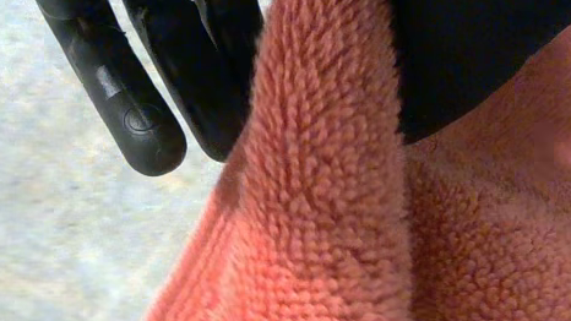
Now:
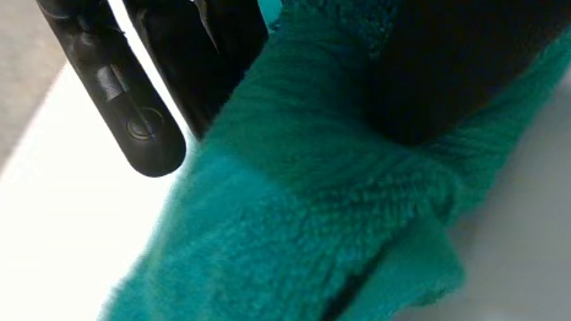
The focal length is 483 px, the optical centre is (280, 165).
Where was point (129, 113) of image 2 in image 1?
moved
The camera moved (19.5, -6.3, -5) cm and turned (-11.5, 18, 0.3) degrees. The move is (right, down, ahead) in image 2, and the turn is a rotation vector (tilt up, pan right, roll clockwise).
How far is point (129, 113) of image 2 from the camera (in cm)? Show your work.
Match in image 1: it moved, so can't triangulate
Estimated depth ≈ 12.1 cm
